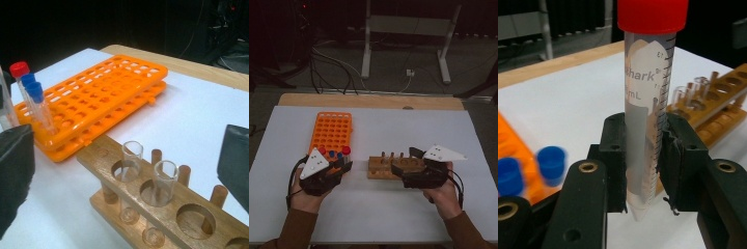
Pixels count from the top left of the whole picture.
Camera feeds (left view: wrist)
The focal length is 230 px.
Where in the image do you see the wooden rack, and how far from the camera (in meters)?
(164, 218), 0.145 meters

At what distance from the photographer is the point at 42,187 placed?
27.2 centimetres

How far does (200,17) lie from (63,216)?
1.487m

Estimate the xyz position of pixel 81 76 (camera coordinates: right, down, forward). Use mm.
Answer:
(-77, -86, 396)

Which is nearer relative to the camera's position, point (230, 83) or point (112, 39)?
point (230, 83)

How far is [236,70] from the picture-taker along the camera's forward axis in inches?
68.03

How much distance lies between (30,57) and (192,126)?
39.88 inches

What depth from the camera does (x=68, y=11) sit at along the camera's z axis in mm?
1257

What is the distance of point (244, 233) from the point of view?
0.135m

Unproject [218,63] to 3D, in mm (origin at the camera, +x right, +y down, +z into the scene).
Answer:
(722, -471, 1816)

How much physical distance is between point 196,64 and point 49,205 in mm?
437

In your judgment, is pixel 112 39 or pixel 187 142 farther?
pixel 112 39

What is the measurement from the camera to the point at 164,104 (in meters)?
0.388

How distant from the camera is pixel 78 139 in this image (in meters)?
0.300

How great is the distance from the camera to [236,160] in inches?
3.33

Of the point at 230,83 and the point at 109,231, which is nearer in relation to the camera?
the point at 109,231

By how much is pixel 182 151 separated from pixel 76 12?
1.280 metres

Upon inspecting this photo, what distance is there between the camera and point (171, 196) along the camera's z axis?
150 millimetres
